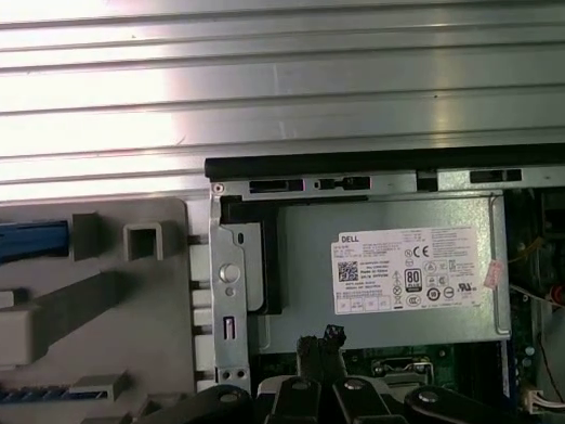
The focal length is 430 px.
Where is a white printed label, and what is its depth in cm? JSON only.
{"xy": [396, 269], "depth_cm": 22.3}
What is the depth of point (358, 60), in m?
0.385
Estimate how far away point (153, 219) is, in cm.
37.3
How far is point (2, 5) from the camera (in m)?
0.380
